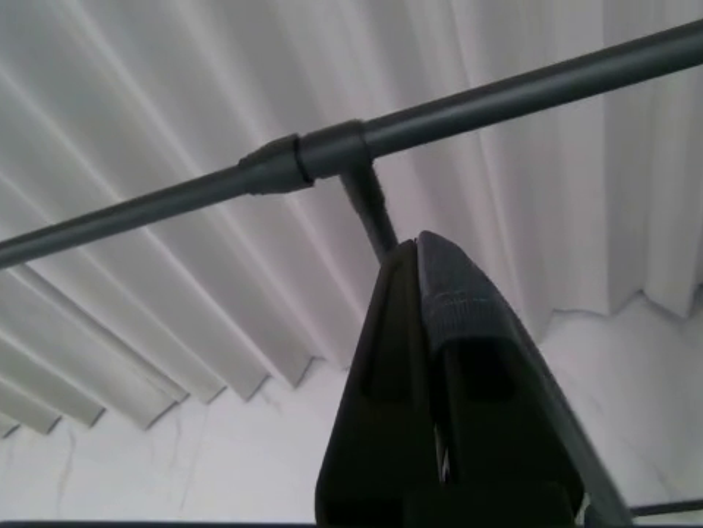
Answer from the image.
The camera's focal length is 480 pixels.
How far from the camera would you say the spot at pixel (634, 121) is?
Answer: 0.95 m
Checking: how far is the spot at pixel (293, 503) from my camera right now?
Answer: 1.35 m
Find the distance between the spot at pixel (661, 409) and the camera.
Answer: 1.16 m
Taking depth into account, what's the distance between the spot at pixel (103, 395) and the spot at pixel (634, 121)?
Answer: 1.71 m
Distance between the spot at pixel (248, 389) and the spot at pixel (293, 503) please
Answer: 0.42 m
